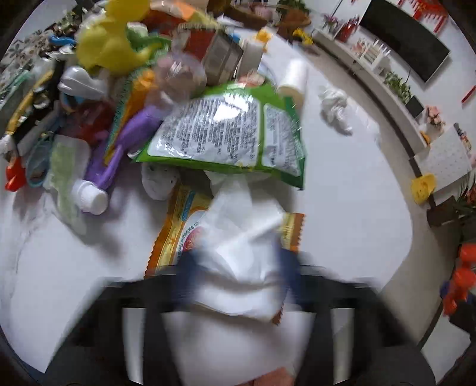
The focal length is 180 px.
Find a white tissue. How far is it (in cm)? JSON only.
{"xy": [238, 239], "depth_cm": 10.2}
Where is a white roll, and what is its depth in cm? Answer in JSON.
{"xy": [293, 82], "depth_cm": 19.7}
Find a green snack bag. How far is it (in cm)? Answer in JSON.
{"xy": [238, 128], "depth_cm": 11.7}
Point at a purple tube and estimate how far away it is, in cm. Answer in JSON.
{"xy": [144, 123], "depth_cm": 11.4}
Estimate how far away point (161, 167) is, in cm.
12.6
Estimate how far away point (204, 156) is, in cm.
11.0
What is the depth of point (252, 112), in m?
0.122
